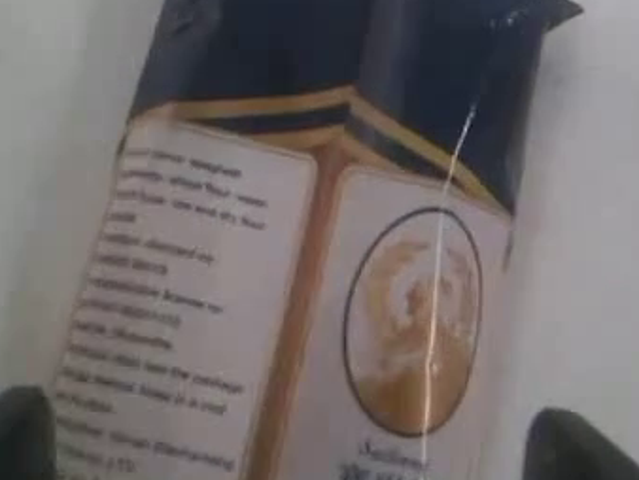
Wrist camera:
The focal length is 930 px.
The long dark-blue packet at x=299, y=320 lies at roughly 18.8 cm from the camera.
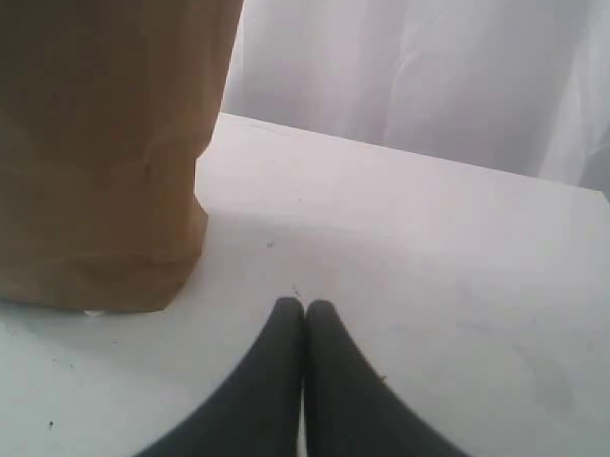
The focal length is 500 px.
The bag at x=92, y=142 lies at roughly 28.7 cm from the camera.
